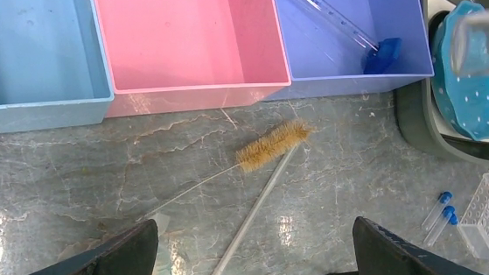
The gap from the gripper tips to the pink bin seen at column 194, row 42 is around 25 centimetres.
